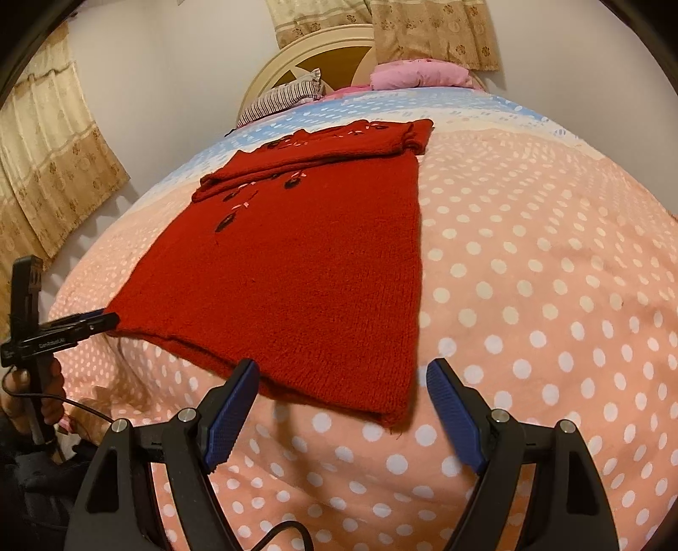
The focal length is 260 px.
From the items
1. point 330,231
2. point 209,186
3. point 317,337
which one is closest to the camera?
point 317,337

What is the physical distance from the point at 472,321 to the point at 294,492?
156 millimetres

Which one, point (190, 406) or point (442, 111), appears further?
point (442, 111)

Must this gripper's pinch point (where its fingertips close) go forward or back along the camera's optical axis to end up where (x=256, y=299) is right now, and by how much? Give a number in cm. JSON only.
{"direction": "forward", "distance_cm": 3.5}

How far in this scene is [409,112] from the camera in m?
0.453

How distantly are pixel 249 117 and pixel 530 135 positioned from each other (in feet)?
5.632

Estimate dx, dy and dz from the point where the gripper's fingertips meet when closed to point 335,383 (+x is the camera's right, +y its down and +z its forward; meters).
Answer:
(-0.003, 0.006, -0.014)

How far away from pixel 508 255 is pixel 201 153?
1.423 m

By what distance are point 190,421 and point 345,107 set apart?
0.958 m

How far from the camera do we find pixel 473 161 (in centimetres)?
23.3

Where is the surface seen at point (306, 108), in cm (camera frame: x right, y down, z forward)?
(-16.7, -89.1, 103.2)

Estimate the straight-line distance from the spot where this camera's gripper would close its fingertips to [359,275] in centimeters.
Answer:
5.4

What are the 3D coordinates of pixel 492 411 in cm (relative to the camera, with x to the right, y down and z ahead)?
(5.1, 4.0, 7.1)

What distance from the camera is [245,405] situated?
0.307 feet

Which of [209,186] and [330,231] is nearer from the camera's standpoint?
[330,231]

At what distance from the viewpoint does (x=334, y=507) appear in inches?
4.48

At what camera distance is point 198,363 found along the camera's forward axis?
15.6 cm

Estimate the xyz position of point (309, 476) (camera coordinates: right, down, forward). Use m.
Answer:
(-0.017, 0.102, 0.118)

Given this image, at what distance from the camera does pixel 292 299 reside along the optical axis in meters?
0.156

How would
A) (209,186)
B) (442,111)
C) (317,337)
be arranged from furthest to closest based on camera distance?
1. (442,111)
2. (209,186)
3. (317,337)

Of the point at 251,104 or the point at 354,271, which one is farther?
the point at 251,104

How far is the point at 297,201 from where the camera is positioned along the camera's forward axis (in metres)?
0.240

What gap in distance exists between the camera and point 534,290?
0.116m

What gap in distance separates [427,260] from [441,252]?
0.034ft

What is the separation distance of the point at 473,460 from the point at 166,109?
265.6cm

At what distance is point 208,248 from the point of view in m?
0.228

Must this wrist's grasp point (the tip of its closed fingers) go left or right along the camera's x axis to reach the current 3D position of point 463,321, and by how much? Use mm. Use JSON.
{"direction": "right", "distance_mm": 61}
